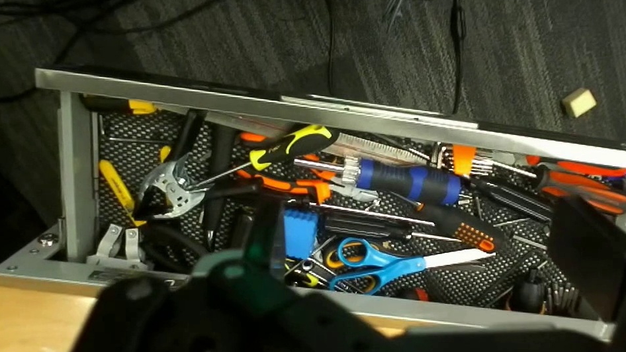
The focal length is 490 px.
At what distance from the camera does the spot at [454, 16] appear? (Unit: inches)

47.8in.

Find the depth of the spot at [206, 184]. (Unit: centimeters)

53.5cm.

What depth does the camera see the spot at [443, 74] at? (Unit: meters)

1.261m.

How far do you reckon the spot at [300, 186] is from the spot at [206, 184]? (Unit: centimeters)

10.1cm.

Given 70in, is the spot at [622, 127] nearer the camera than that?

Yes.

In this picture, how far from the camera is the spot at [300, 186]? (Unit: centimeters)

53.3cm.

